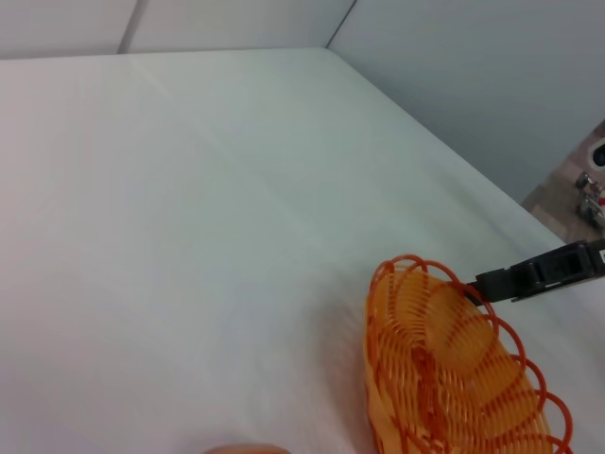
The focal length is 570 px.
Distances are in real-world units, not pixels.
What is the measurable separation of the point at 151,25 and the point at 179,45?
0.163 feet

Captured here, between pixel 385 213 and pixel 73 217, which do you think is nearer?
pixel 73 217

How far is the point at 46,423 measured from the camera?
243mm

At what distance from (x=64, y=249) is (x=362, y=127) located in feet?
1.352

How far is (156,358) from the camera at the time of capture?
290 mm

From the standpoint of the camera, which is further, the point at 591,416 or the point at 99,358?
the point at 591,416

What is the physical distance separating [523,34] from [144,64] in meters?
0.489

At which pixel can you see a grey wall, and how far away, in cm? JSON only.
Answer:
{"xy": [473, 85], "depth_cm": 77.7}

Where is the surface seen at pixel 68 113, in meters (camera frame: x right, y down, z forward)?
(-0.154, -0.079, 0.393)

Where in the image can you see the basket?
(444,378)

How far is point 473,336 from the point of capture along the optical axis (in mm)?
409

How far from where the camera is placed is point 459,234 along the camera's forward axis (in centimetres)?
57.8

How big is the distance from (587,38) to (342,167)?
39.1 centimetres

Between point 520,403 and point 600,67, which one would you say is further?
point 600,67

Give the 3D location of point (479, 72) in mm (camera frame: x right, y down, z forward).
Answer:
(243, -208, 768)

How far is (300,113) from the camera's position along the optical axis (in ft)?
1.930

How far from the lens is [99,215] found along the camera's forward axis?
0.340 meters

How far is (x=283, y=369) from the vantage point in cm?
32.8

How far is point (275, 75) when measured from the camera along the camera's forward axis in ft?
2.059
